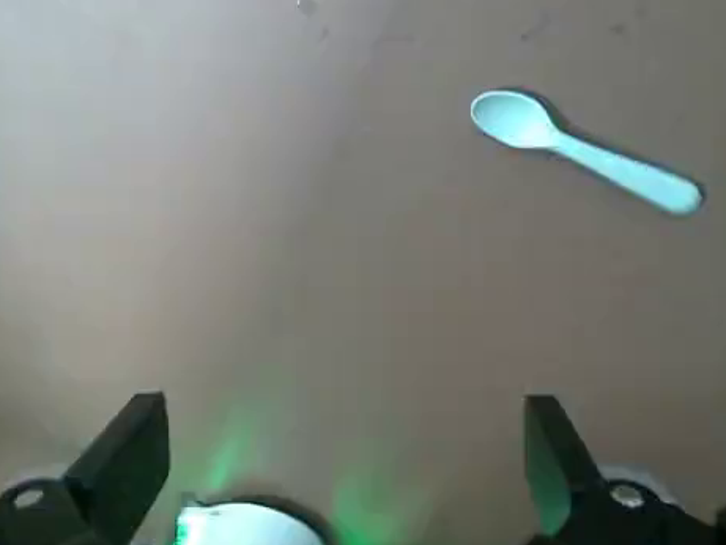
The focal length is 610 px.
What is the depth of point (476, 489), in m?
0.574
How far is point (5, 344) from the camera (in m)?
0.586
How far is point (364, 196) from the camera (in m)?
0.437
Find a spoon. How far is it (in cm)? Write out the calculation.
Pixel: (581, 152)
Edges: (475, 98), (697, 208)
Span in the image = √((697 − 475)² + (208 − 98)²) = 248 px
Physical span ≈ 16.2 cm
Distance from the camera = focal length × physical span ÷ span in the image = 610 × 16.2 ÷ 248 = 39.8 cm
